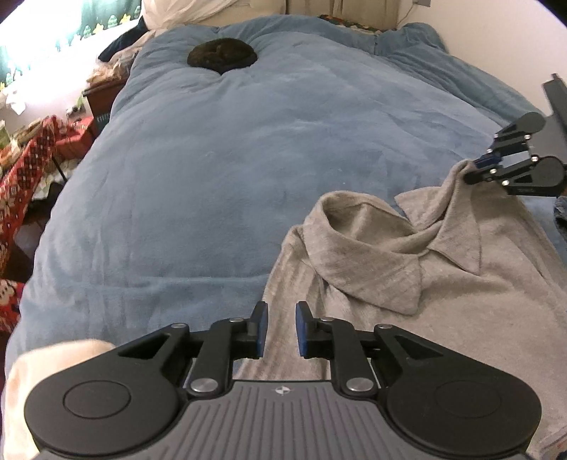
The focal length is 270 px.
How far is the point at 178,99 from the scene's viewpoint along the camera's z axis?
51.8 centimetres

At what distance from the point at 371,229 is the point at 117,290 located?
0.258 m

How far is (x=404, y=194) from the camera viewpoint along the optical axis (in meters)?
0.292

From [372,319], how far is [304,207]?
15.2 cm

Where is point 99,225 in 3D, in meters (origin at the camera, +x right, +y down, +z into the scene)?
(-0.233, -0.029, 0.276)

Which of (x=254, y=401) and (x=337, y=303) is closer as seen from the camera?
(x=254, y=401)

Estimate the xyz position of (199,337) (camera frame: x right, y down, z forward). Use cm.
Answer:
(-3.2, 3.3, 9.2)

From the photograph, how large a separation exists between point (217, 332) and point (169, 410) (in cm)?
4.4

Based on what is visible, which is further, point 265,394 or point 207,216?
point 207,216

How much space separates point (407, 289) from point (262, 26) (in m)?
1.360

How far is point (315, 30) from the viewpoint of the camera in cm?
97.9

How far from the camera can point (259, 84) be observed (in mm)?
589

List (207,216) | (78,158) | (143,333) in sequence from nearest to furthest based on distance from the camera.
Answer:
(143,333), (207,216), (78,158)

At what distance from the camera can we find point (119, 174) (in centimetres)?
33.9

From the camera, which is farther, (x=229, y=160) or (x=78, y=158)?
(x=78, y=158)

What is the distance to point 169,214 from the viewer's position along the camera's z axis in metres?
0.285

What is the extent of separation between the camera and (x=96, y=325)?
19.9 centimetres

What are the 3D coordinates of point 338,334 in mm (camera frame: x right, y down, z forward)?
(20, 31, 91)

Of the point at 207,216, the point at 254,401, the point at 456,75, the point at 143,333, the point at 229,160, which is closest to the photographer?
the point at 254,401

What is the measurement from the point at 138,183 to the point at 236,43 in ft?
2.907

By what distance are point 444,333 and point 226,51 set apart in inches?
42.64

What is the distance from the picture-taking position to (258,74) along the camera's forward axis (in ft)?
2.192

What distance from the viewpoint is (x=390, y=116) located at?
0.416 metres
